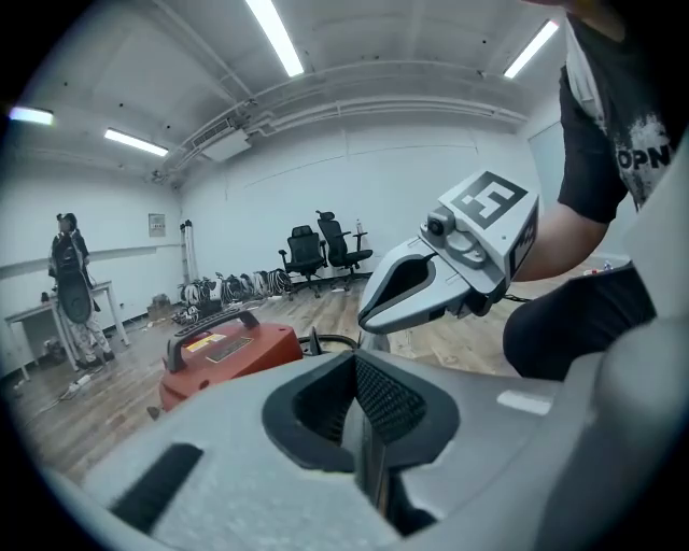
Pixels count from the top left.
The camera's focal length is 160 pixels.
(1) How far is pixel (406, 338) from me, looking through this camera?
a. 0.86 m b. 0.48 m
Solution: a. 0.86 m
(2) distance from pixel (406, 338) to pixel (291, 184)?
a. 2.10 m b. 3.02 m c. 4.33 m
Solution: b. 3.02 m
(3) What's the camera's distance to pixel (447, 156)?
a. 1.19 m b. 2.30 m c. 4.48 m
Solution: b. 2.30 m
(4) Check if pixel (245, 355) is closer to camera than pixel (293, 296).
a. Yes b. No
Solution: a. Yes
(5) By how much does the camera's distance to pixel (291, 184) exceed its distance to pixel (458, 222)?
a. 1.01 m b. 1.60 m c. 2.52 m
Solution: c. 2.52 m
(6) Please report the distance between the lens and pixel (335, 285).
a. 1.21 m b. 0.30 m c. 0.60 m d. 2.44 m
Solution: d. 2.44 m
